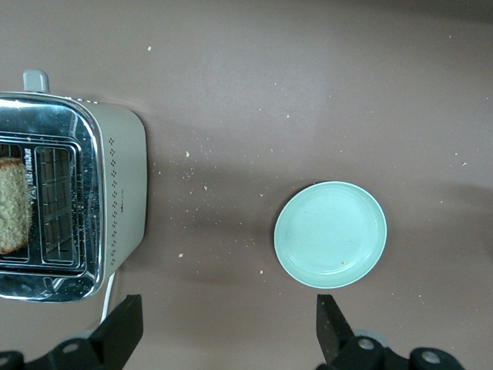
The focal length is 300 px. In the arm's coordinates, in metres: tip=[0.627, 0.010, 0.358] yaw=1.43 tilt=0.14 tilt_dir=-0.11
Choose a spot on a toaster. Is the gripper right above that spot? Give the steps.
Toaster: pixel (79, 148)
Going straight down, the gripper lands at: (242, 176)
Offset right in the image: about -0.173 m
Offset up in the image: about 0.070 m
Image right, in the arm's axes = (cos(yaw), sin(yaw)) = (cos(1.43), sin(1.43)) = (0.140, 0.990)
Image up, in the arm's axes = (-sin(yaw), cos(yaw)) = (-0.990, 0.140)
Move = offset right * image right + offset up * image up = -0.173 * (0.140, 0.990) + 0.070 * (-0.990, 0.140) = (-0.094, -0.161) m
New position = tip + move = (0.627, 0.010) + (-0.094, -0.161) = (0.533, -0.151) m
Distance to move = sqrt((-0.094)^2 + (-0.161)^2) = 0.186 m
Lined up (within 0.02 m)? 0.186 >= 0.02, so no
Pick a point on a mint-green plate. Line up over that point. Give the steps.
Mint-green plate: pixel (331, 229)
Going straight down, the gripper lands at: (242, 176)
Offset right in the image: about 0.158 m
Offset up in the image: about -0.098 m
Image right, in the arm's axes = (cos(yaw), sin(yaw)) = (cos(1.43), sin(1.43)) = (0.140, 0.990)
Image up, in the arm's axes = (-sin(yaw), cos(yaw)) = (-0.990, 0.140)
Move = offset right * image right + offset up * image up = 0.158 * (0.140, 0.990) + (-0.098) * (-0.990, 0.140) = (0.119, 0.143) m
New position = tip + move = (0.627, 0.010) + (0.119, 0.143) = (0.746, 0.153) m
Distance to move = sqrt(0.119^2 + 0.143^2) = 0.186 m
Already lined up (within 0.02 m)? 0.186 >= 0.02, so no
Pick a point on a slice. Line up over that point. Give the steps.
Slice: pixel (16, 215)
Going straight down, the gripper lands at: (242, 176)
Offset right in the image: about -0.254 m
Offset up in the image: about -0.004 m
Image right, in the arm's axes = (cos(yaw), sin(yaw)) = (cos(1.43), sin(1.43)) = (0.140, 0.990)
Image up, in the arm's axes = (-sin(yaw), cos(yaw)) = (-0.990, 0.140)
Move = offset right * image right + offset up * image up = -0.254 * (0.140, 0.990) + (-0.004) * (-0.990, 0.140) = (-0.032, -0.252) m
New position = tip + move = (0.627, 0.010) + (-0.032, -0.252) = (0.595, -0.242) m
Distance to move = sqrt((-0.032)^2 + (-0.252)^2) = 0.254 m
Already lined up (within 0.02 m)? 0.254 >= 0.02, so no
